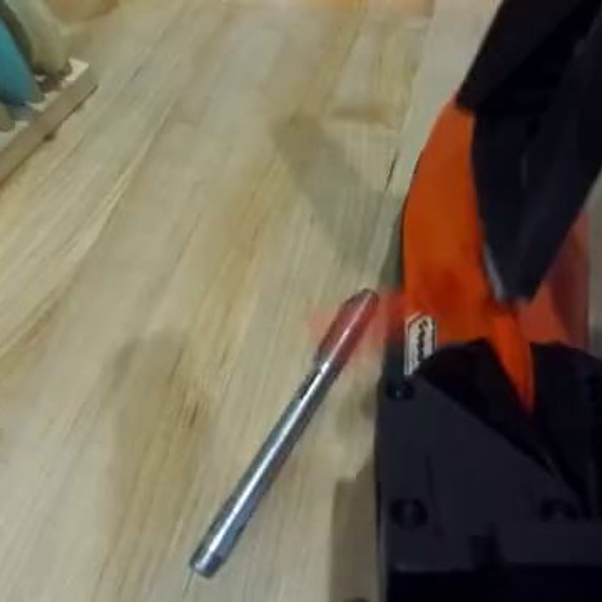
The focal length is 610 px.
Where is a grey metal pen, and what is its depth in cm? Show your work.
Position in the image: (345, 333)
Opposite edges: (199, 572), (369, 292)
Span in the image = √((369 − 199)² + (572 − 292)²) = 328 px
Real span ≈ 14.0 cm
Distance from the camera = focal length × real span / span in the image = 610 × 14.0 / 328 = 26.0 cm
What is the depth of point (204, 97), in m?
0.37
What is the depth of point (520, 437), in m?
0.15
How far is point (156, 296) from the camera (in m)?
0.29
